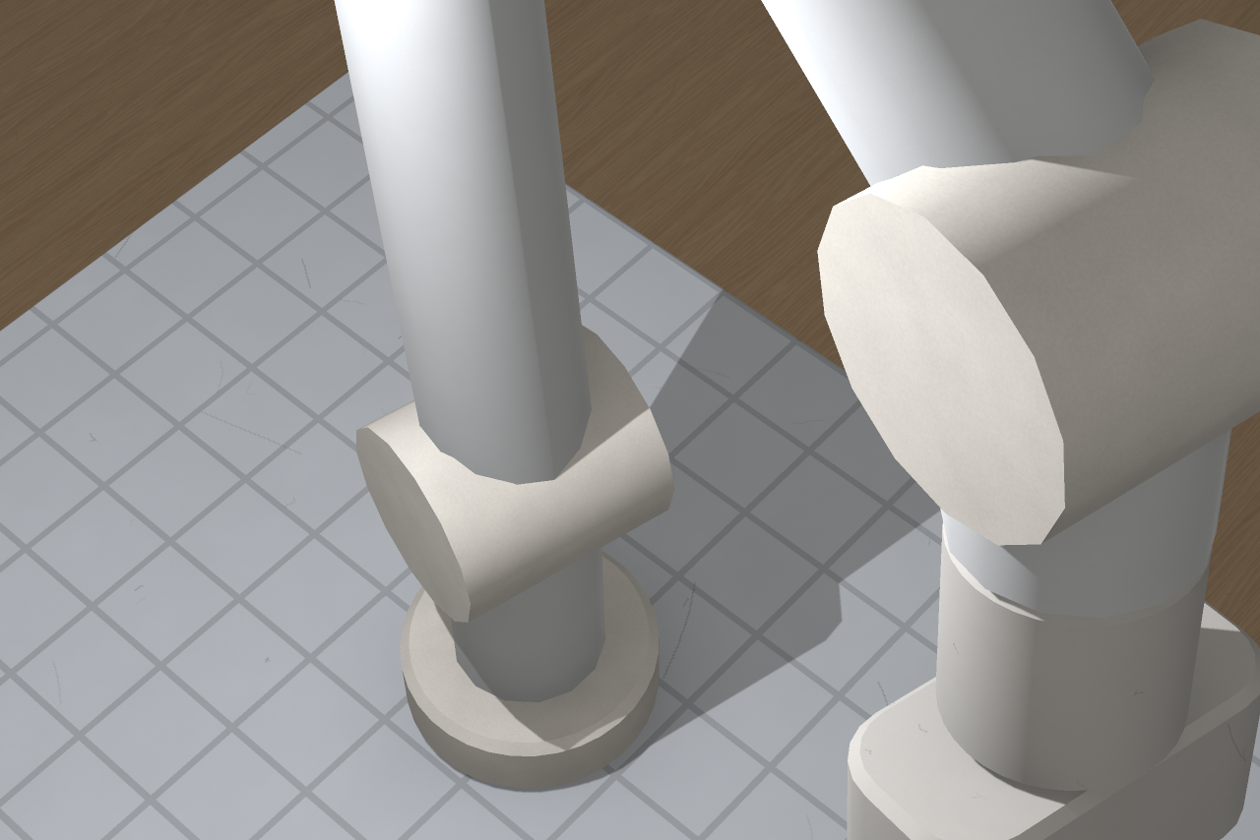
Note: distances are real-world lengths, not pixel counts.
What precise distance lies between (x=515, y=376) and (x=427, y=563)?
4.19 inches

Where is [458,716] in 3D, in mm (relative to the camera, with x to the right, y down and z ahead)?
(-69, 119, 942)

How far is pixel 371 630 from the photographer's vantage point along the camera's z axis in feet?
3.305

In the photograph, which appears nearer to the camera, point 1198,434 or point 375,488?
point 1198,434

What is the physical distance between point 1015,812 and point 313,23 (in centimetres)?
181.0

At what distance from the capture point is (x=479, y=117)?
2.298ft

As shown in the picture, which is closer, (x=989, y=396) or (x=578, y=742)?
(x=989, y=396)

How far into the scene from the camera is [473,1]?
2.195ft

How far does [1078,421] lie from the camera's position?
17.76 inches

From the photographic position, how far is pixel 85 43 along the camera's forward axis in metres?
2.246

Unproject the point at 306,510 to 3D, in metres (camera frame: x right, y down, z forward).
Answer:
(-0.144, 0.040, 1.045)

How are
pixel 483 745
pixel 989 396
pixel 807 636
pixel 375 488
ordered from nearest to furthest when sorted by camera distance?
pixel 989 396
pixel 375 488
pixel 483 745
pixel 807 636

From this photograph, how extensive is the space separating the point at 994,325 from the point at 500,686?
51.6 cm

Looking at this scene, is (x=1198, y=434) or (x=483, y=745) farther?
(x=483, y=745)

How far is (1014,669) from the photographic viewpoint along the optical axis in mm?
538

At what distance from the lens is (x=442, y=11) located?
667mm

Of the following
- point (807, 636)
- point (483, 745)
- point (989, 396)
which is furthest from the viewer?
point (807, 636)

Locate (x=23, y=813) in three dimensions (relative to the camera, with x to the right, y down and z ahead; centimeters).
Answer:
(-24.7, 16.0, 95.7)

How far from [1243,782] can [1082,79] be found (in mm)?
225

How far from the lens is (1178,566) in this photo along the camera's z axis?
518mm

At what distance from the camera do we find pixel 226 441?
1.068 meters

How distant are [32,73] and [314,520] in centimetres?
131.0

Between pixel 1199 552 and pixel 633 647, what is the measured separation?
1.510 ft
